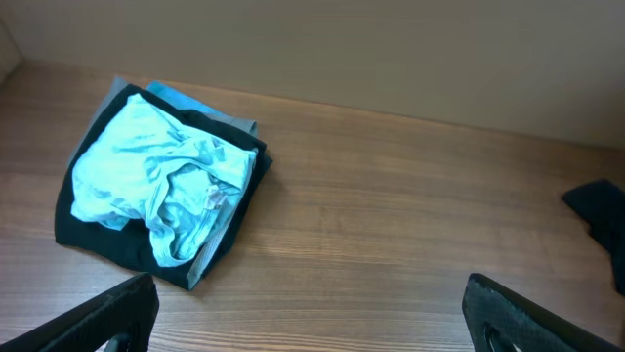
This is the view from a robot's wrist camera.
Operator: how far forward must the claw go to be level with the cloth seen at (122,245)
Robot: 26.7 cm
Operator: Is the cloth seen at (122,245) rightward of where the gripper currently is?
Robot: no
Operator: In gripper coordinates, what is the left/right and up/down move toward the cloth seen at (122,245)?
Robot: 25.6 cm left, then 19.6 cm down
